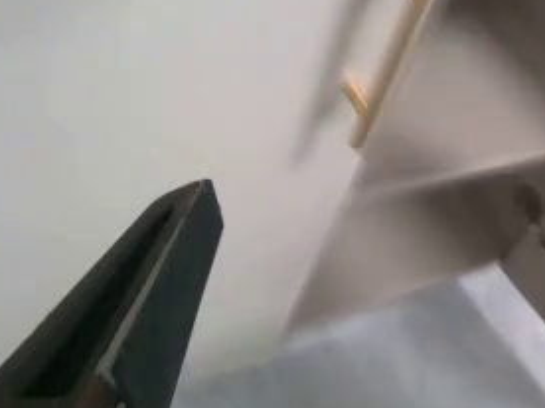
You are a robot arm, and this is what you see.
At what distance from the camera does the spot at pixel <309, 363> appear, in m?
0.929 metres or so.
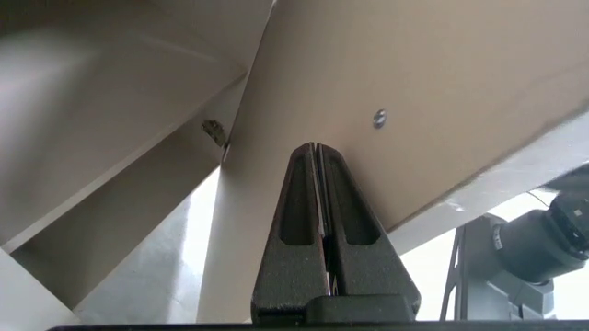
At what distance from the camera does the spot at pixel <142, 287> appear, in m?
0.671 metres or so.
